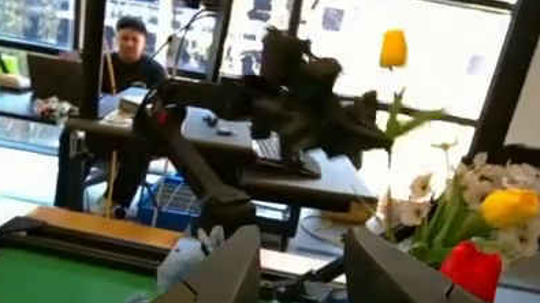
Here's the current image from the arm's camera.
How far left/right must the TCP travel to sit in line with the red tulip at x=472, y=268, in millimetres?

Probably 98 mm to the right.

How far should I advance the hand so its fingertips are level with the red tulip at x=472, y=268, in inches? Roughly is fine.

Estimated 4 in.

